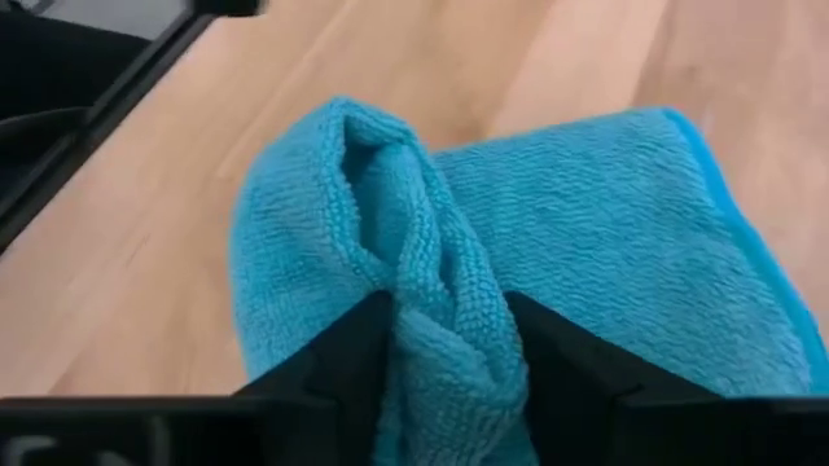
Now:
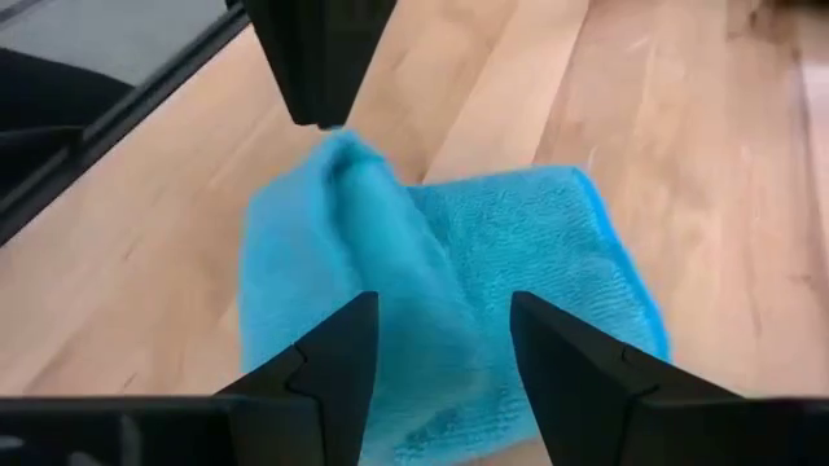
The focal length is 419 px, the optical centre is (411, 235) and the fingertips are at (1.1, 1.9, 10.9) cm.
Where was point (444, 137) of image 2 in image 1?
[504, 97]
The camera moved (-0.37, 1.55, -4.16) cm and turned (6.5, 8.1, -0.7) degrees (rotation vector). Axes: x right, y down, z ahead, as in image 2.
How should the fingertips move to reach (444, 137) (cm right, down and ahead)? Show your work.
Same point in image 1: (504, 97)
Lens distortion: small
Without the rotation = (504, 97) rotated by (-6.5, -8.1, 0.7) degrees = (443, 151)
Disparity in y = 151 - 137 = 14 px
Pixels from centre = 151 - 235 = -84 px
Depth = (focal length × move down - pixels from centre × move ahead) / disparity = (419 × 1.55 - (-84) × (-4.16)) / 14 = (649.45 - 349.44) / 14 = 300.01 / 14 = 21.4 cm
Right of the camera = (x - centre x) × depth / focal length = (444 - 411) × 21.4 / 419 = 1.7 cm
Down from the camera = (y - centre y) × depth / focal length = (137 - 235) × 21.4 / 419 = -5.0 cm
Offset = (right, down, depth) - fingertips = (1.7, -5.0, 21.4) - (1.1, 1.9, 10.9) = (0.6, -6.9, 10.5) cm
Would closing now pinch that exact spot? no
